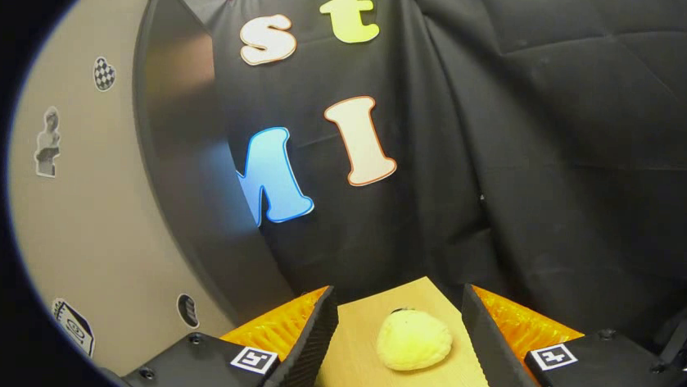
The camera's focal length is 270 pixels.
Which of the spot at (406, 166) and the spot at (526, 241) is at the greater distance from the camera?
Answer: spot at (406, 166)
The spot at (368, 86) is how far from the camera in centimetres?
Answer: 82.4
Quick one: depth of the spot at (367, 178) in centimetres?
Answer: 85.7
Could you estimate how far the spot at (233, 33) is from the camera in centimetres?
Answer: 69.2
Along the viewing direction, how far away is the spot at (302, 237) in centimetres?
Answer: 83.8
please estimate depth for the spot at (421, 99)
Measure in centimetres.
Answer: 81.1
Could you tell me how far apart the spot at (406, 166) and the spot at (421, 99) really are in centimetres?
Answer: 27.1
